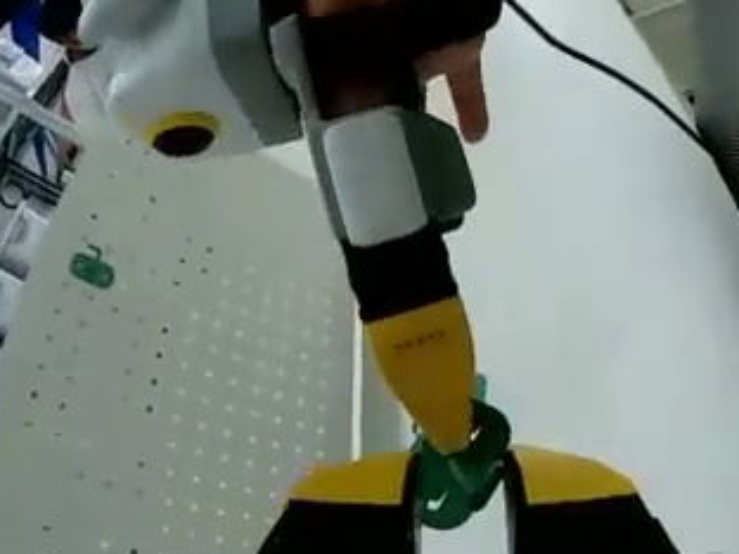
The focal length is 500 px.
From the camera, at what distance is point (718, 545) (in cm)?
21.5

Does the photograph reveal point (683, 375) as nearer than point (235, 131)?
No

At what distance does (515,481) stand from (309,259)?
20.53 inches

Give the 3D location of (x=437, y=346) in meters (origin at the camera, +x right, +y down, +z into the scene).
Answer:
(0.017, 0.018, 0.128)

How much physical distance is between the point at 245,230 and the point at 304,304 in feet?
0.347

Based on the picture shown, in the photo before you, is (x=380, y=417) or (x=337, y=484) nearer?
(x=337, y=484)

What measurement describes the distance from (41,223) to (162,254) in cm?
207.1

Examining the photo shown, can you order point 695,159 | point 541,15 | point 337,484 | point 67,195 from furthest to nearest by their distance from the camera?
point 541,15, point 67,195, point 695,159, point 337,484

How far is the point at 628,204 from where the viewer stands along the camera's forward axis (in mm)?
358

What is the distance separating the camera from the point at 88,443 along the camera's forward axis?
352 mm

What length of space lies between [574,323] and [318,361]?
28.6 cm

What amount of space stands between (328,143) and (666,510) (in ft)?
0.981

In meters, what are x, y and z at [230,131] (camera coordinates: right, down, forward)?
(-0.049, -0.049, 0.164)

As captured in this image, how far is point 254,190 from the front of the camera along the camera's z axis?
1.917ft

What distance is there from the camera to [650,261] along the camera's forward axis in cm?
32.7

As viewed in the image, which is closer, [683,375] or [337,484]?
[337,484]

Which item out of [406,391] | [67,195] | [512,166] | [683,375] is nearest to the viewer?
[406,391]

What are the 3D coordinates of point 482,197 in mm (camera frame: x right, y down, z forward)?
(118, -83, 512)

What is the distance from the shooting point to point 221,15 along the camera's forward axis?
0.415 feet

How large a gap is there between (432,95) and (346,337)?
1.188 ft

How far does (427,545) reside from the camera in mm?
403

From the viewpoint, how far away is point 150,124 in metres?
0.147

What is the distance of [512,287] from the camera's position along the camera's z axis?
432 mm
